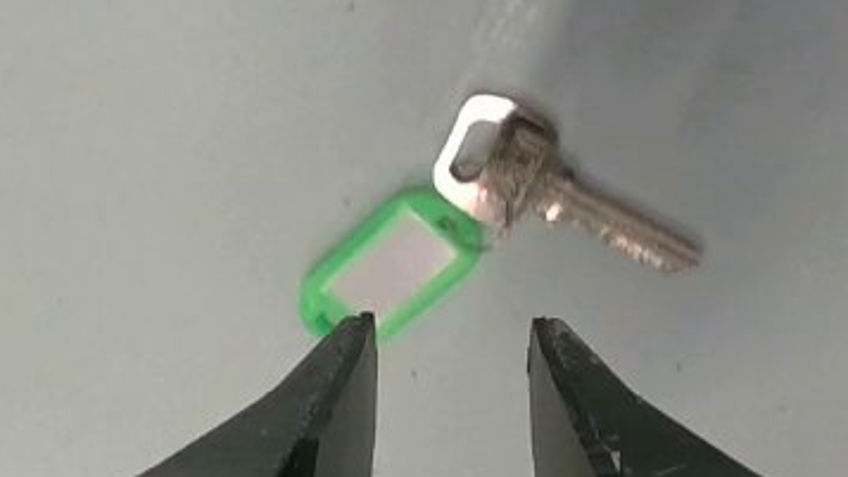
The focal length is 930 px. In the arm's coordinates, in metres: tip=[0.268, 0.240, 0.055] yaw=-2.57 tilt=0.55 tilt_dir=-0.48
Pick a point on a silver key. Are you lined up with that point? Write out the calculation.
Silver key: at (573, 195)
Spot straight below the gripper: (516, 228)
Error right in the picture ≈ 0.011 m
Error up in the picture ≈ 0.008 m
Picture right, in the arm's axes = (cos(yaw), sin(yaw)) = (cos(-2.57), sin(-2.57)) = (-0.841, -0.541)
Picture up, in the arm's axes = (-sin(yaw), cos(yaw)) = (0.541, -0.841)
Move = error right × picture right + error up × picture up = 0.011 × (-0.841, -0.541) + 0.008 × (0.541, -0.841) = (-0.005, -0.013) m
New position = tip + move = (0.268, 0.240) + (-0.005, -0.013) = (0.263, 0.227) m
Distance to move = √((-0.005)² + (-0.013)²) = 0.014 m
Lined up (within 0.02 m)? 0.014 < 0.02, so yes
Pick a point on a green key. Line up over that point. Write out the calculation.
Green key: at (390, 262)
Spot straight below the gripper: (516, 228)
Error right in the picture ≈ -0.027 m
Error up in the picture ≈ -0.011 m
Picture right, in the arm's axes = (cos(yaw), sin(yaw)) = (cos(-2.57), sin(-2.57)) = (-0.841, -0.541)
Picture up, in the arm's axes = (-sin(yaw), cos(yaw)) = (0.541, -0.841)
Move = error right × picture right + error up × picture up = -0.027 × (-0.841, -0.541) + (-0.011) × (0.541, -0.841) = (0.017, 0.024) m
New position = tip + move = (0.268, 0.240) + (0.017, 0.024) = (0.285, 0.264) m
Distance to move = √(0.017² + 0.024²) = 0.029 m
Lined up before moving (within 0.02 m)? 0.029 ≥ 0.02, so no
